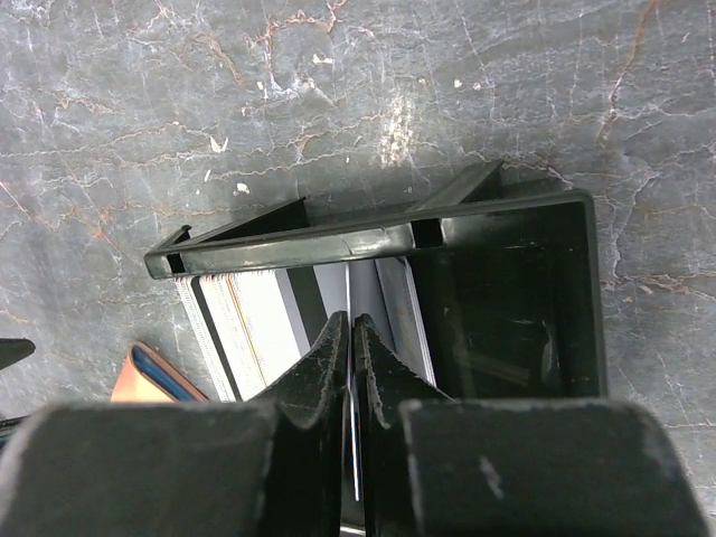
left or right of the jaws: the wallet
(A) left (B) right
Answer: A
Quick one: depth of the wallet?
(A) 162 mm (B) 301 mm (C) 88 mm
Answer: B
